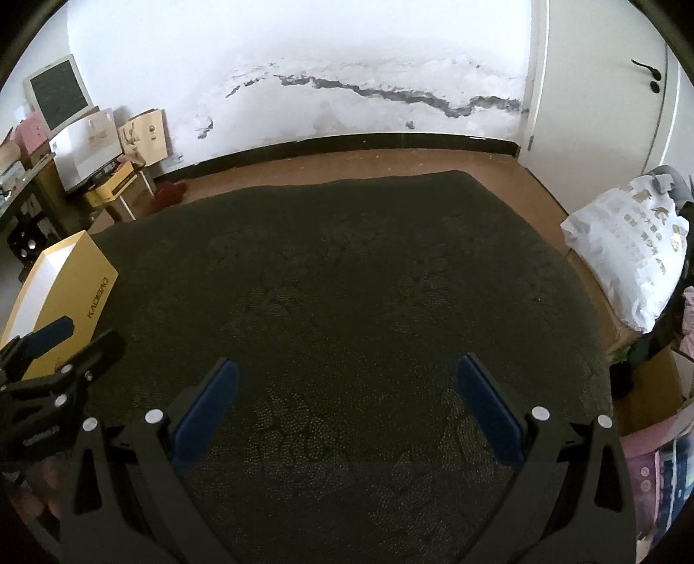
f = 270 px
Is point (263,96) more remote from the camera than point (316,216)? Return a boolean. true
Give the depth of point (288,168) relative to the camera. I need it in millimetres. 1390 millimetres or so.
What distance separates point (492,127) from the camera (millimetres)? Looks like 1287 millimetres.
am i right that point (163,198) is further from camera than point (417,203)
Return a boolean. true
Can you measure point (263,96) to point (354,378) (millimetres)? Estimated: 1539 millimetres.
